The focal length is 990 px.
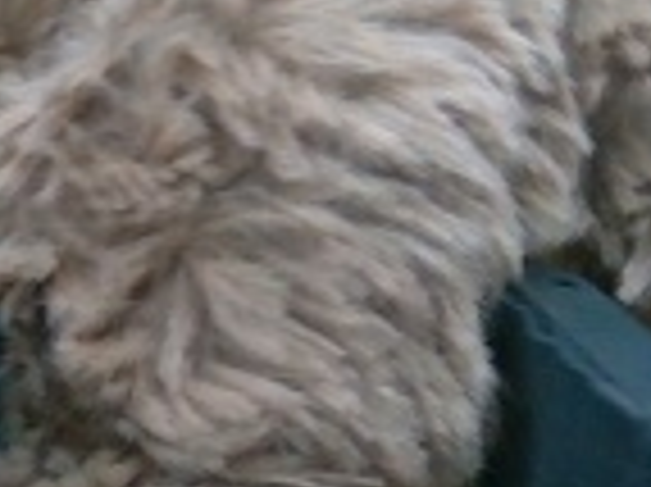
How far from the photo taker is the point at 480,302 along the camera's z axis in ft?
0.31

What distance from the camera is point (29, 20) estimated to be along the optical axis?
0.299ft

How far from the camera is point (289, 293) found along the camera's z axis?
87mm

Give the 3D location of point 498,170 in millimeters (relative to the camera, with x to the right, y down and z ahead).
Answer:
(15, -7, 95)

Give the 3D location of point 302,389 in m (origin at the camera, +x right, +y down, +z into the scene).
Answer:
(-0.002, 0.012, 0.085)

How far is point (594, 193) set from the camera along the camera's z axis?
10.4 centimetres

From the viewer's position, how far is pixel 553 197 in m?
0.10

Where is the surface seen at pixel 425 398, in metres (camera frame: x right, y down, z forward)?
(0.008, 0.014, 0.089)

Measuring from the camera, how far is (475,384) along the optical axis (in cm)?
9.0

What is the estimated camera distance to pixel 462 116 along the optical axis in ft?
0.31

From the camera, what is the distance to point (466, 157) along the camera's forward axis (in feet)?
0.30

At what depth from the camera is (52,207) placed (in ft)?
0.28
